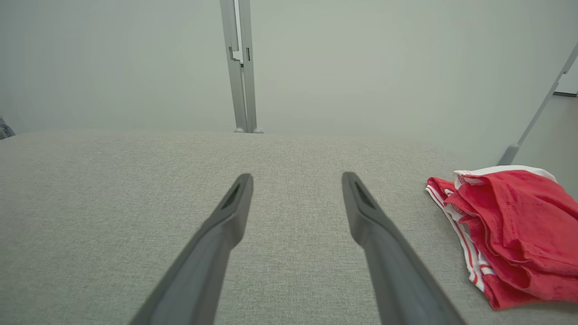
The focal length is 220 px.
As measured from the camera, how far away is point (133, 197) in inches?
12.03

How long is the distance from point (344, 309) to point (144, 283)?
197 millimetres

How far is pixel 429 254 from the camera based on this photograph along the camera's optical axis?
254mm

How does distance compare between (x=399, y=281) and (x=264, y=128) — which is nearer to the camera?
(x=399, y=281)

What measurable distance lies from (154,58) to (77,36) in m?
0.251

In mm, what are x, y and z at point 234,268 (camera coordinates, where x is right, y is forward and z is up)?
(-57, 232, -112)

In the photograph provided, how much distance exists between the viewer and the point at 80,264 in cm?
22.7

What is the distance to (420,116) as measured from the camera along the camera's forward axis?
2.485ft

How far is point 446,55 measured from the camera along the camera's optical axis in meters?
0.648

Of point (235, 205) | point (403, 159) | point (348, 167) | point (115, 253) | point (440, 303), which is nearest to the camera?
point (440, 303)

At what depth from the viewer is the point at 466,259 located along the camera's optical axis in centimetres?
24.3

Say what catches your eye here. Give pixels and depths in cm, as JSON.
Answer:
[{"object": "garment", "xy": [510, 226], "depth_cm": 22.1}]

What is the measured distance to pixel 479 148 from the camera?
0.812m

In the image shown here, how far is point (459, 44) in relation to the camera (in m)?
0.629

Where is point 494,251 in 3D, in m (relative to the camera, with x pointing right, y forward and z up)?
(0.219, 0.228, -0.096)

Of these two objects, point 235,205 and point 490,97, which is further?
point 490,97

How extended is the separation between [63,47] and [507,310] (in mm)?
1183

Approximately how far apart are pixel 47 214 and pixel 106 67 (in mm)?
647
